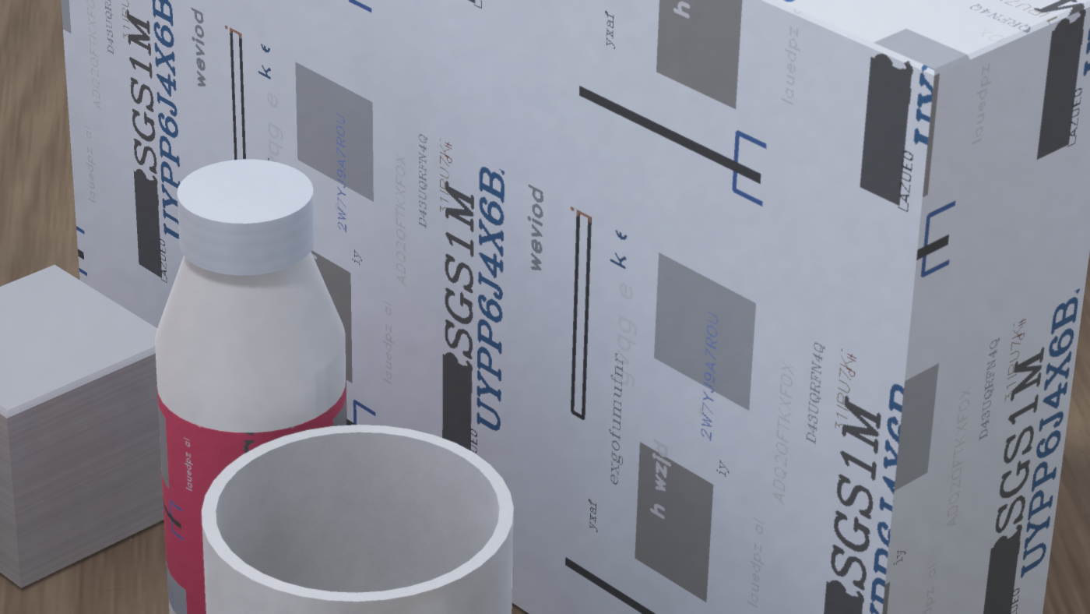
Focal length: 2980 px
**I'd like to know the distance between the cube at pixel (x=73, y=425) and the point at (x=68, y=361).
(1) 1.6 centimetres
(2) 3.2 centimetres**
(1)

**How far is the cube at pixel (x=73, y=425) from where the picture was taken?
(1) 112.3 centimetres
(2) 72.8 centimetres**
(2)

**between the point at (x=222, y=128) and the bottle at pixel (x=239, y=344) which is further from camera
(1) the point at (x=222, y=128)
(2) the bottle at pixel (x=239, y=344)**
(1)

**Estimate how far the bottle at pixel (x=239, y=344) lies from the point at (x=456, y=467) in the physical scene.
(1) 11.4 centimetres
(2) 5.5 centimetres**
(2)

**Depth check: is the point at (x=1051, y=566) in front of the point at (x=456, y=467) from the camera's point of view?
(1) No
(2) Yes**
(1)

